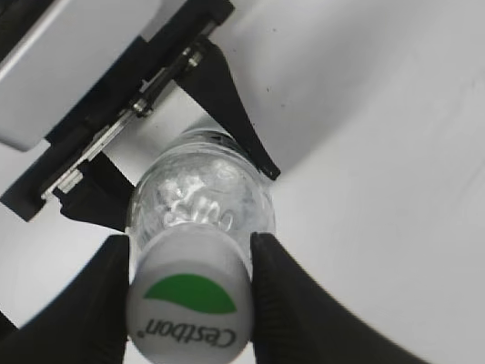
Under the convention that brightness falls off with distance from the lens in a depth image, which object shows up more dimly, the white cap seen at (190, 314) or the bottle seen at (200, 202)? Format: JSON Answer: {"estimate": "the bottle"}
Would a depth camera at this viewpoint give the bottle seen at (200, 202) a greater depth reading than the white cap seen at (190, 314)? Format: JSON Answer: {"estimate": "yes"}
